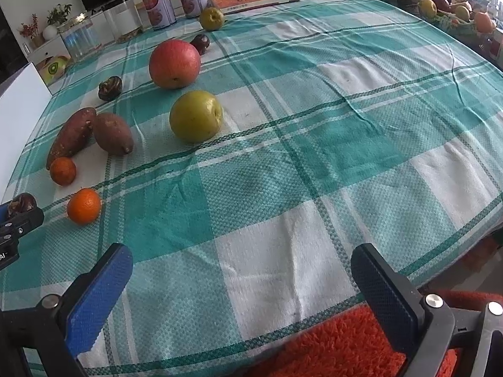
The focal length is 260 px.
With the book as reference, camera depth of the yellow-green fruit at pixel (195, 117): closer.
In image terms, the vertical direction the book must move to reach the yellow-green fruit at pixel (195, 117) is down.
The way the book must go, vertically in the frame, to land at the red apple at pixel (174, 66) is down.
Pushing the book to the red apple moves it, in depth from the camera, closer
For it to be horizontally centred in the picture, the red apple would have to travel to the right.
